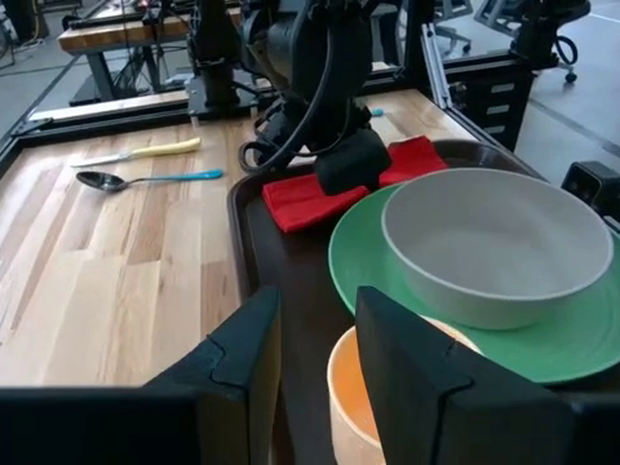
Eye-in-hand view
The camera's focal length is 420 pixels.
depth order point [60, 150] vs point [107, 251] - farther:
Point [60, 150].
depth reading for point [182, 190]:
57.2 centimetres.
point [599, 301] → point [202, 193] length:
45.1 centimetres.
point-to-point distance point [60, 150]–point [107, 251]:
34.9 centimetres.
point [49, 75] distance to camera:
387.4 centimetres.
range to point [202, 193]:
56.3 centimetres.
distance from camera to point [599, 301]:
35.0 centimetres.
